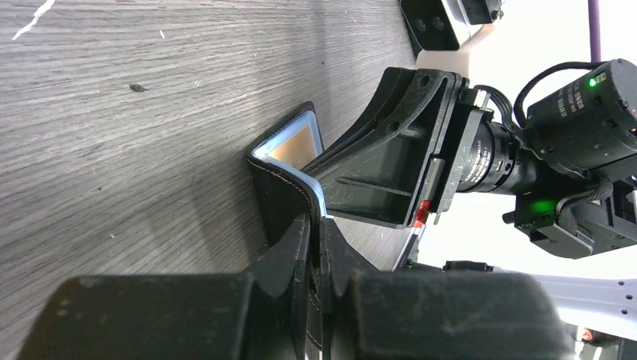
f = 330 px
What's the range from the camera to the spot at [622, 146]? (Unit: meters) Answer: about 0.187 m
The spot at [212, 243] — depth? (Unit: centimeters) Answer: about 17.5 cm
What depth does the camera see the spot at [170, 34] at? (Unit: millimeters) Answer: about 140 mm
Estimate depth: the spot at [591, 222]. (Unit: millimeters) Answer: about 242 mm
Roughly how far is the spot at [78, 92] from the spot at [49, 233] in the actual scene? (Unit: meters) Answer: about 0.049 m
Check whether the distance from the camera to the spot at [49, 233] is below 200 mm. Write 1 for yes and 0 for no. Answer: 1
